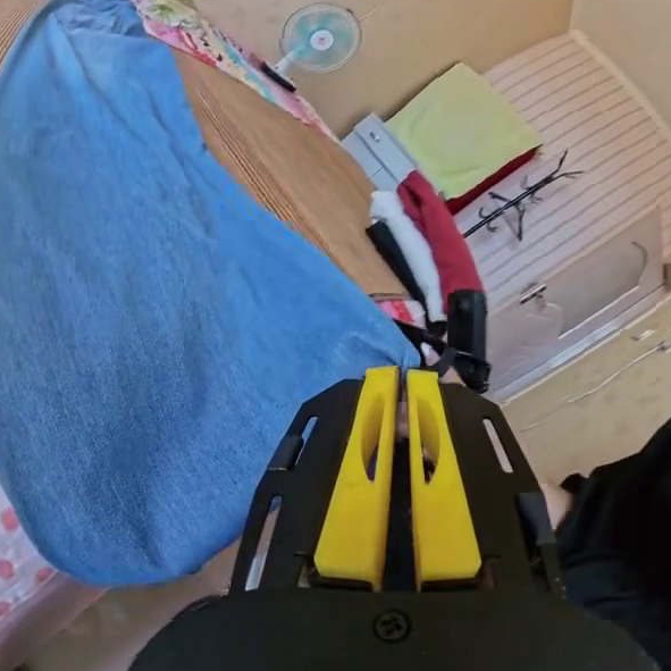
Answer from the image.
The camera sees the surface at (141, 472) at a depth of 13.7 centimeters.
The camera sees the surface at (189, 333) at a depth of 18.9 centimeters.
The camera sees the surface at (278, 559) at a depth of 5.9 centimeters.
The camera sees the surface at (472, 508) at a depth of 6.3 centimeters.
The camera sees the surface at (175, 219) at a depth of 22.6 centimeters.
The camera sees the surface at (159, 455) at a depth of 14.8 centimeters.
